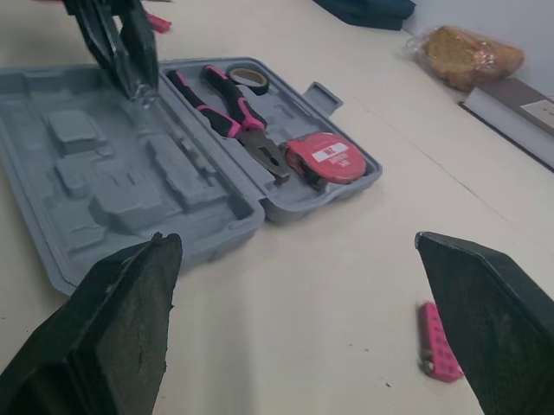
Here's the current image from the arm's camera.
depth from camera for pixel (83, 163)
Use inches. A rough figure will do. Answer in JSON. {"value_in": 9}
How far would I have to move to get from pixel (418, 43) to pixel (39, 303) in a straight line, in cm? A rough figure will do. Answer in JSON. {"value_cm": 69}
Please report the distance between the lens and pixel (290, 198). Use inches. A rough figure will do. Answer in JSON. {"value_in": 10}
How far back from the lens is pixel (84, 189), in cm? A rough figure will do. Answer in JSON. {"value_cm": 21}
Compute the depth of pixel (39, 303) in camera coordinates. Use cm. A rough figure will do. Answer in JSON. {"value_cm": 17}
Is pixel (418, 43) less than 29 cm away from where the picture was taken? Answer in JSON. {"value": false}
